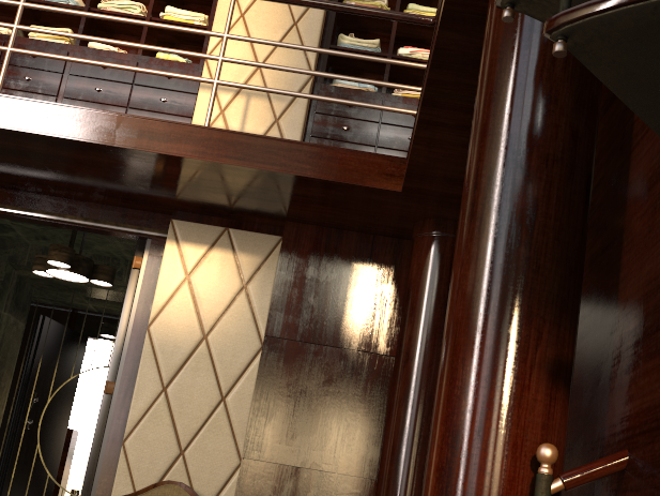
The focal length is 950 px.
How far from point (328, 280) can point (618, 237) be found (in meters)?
2.59

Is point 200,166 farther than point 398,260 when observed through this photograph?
No

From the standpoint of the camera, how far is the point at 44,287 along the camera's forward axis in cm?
683

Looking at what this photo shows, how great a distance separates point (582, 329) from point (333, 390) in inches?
89.2

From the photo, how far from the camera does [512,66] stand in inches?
90.5

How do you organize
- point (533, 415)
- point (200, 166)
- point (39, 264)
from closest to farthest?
point (533, 415), point (200, 166), point (39, 264)

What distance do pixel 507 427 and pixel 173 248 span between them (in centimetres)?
316

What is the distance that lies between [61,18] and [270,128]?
151 cm

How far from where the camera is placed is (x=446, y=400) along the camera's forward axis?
211 cm

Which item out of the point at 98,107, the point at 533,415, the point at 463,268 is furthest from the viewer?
the point at 98,107

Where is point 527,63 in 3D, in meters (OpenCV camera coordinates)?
(0.47, -0.44, 2.28)

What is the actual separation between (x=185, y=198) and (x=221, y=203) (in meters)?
0.19

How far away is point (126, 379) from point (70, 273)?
45.1 inches

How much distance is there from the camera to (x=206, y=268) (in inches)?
192

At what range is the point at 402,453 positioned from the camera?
417 centimetres

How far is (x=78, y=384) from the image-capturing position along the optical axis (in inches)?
261

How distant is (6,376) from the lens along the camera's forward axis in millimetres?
6636

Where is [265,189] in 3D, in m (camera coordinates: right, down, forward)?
(-0.30, -0.27, 4.48)

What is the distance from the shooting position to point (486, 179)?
224 centimetres

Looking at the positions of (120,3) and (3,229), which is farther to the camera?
(3,229)

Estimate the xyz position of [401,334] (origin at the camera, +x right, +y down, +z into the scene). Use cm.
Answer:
(33, 41, 441)

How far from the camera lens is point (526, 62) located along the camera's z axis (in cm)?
228
